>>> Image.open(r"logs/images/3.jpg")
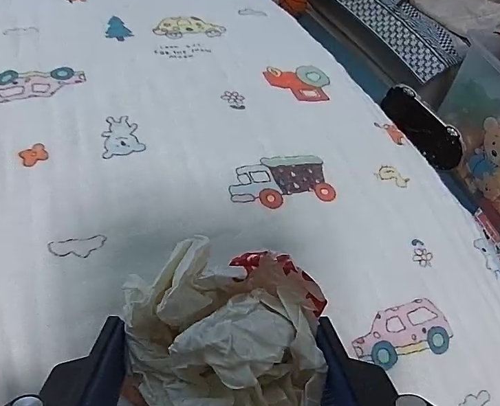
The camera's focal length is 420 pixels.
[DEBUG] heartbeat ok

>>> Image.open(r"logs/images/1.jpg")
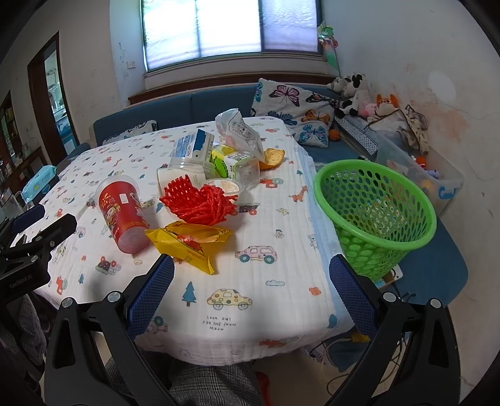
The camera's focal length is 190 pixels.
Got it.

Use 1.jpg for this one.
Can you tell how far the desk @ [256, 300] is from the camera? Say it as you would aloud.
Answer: one hundred ninety-eight millimetres
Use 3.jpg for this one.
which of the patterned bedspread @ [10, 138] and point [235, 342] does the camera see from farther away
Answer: the patterned bedspread @ [10, 138]
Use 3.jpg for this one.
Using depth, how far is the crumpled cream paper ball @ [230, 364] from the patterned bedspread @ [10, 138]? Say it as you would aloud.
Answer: one hundred forty-two millimetres
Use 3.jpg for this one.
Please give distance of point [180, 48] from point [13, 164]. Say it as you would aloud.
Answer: one hundred thirty millimetres
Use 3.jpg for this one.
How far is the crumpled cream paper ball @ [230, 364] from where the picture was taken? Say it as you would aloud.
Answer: ninety-seven millimetres
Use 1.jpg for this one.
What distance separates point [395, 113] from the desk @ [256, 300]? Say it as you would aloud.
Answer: one thousand one hundred forty-one millimetres
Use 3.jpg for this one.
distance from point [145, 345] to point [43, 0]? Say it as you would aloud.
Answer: two hundred fifty-six millimetres
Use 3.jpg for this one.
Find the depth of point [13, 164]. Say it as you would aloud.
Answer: one hundred sixty millimetres
